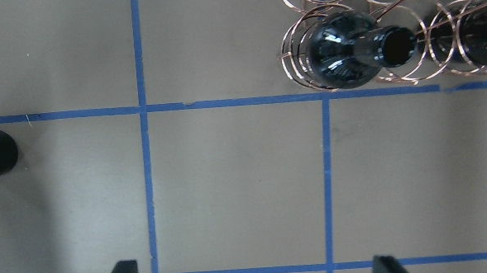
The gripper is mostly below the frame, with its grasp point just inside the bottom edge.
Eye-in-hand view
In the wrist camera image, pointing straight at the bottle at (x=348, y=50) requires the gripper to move up.
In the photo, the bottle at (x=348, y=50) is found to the right of the gripper.
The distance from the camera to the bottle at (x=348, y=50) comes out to 31.5 cm.
